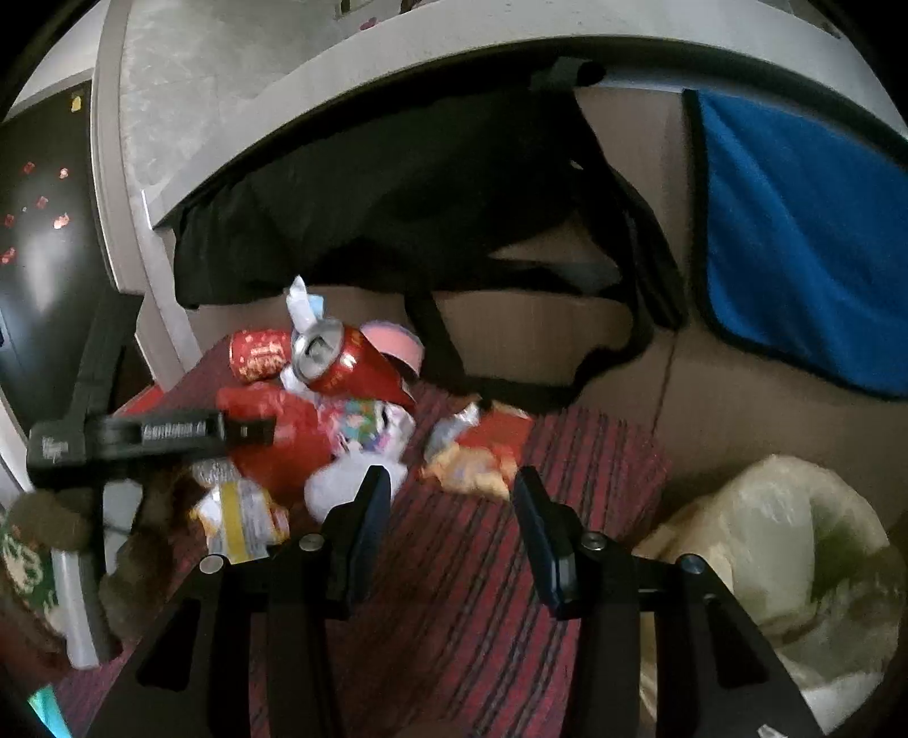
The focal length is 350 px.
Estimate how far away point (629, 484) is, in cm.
22.1
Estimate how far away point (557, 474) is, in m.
0.23
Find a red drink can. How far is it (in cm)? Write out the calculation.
Pixel: (335, 360)
Edges: (349, 396), (363, 334)
Size in pixels = sqrt((363 - 349)^2 + (396 - 334)^2) = 64 px
Real size: about 4.5 cm
Distance = focal length * real size / size in pixels = 350 * 4.5 / 64 = 24.6 cm
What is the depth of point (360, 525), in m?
0.09
